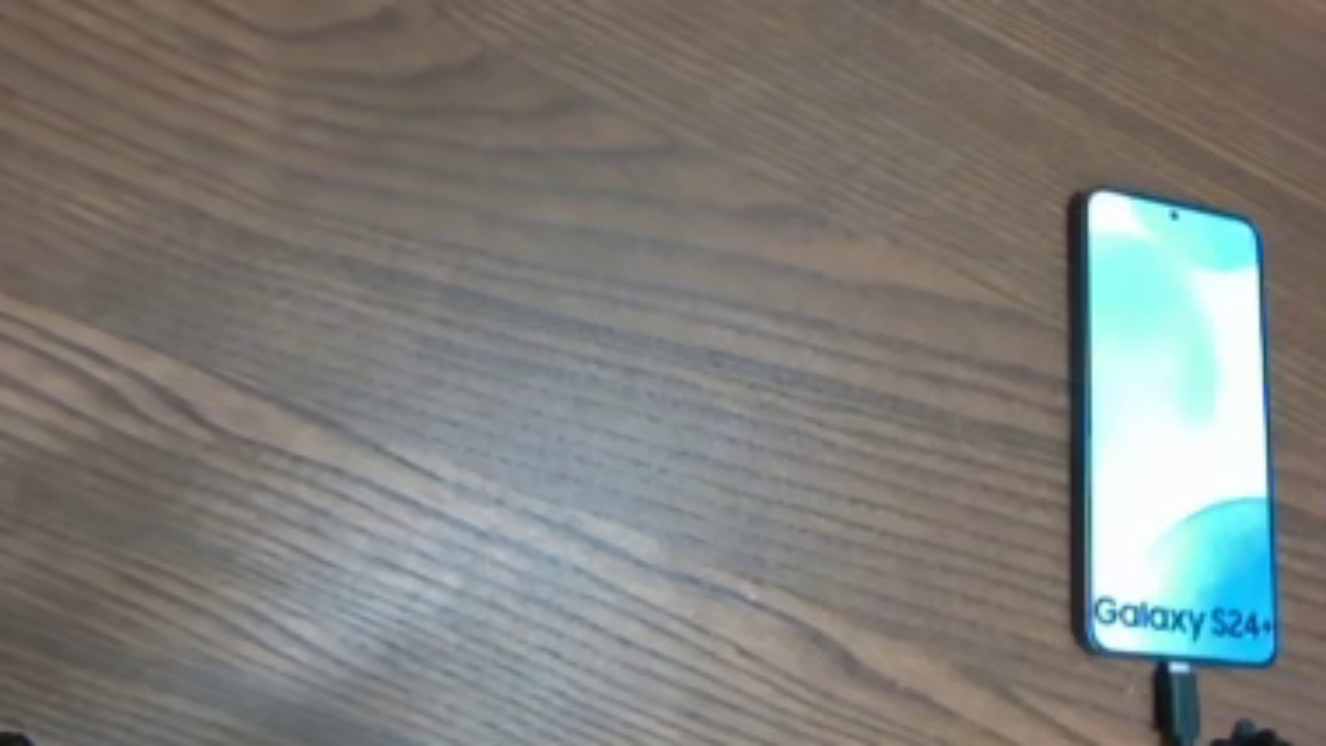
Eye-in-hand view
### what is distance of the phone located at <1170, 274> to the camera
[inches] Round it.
15 in.

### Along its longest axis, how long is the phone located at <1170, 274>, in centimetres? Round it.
16 cm.

